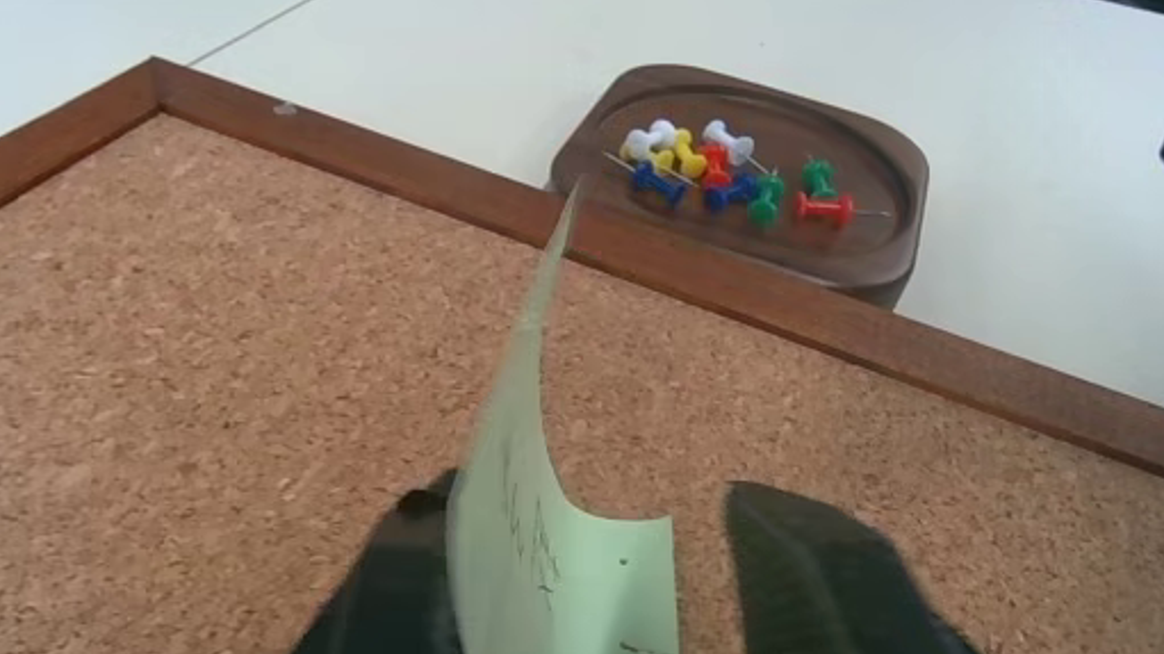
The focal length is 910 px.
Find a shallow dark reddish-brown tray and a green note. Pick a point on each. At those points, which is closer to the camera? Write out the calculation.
Shallow dark reddish-brown tray: at (864, 258), depth ≈ 20.3 cm
Green note: at (561, 589), depth ≈ 13.1 cm
Depths: 13.1 < 20.3
Closer to the camera: green note
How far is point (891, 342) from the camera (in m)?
0.178
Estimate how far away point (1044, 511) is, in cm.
15.4
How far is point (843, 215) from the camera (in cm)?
21.3
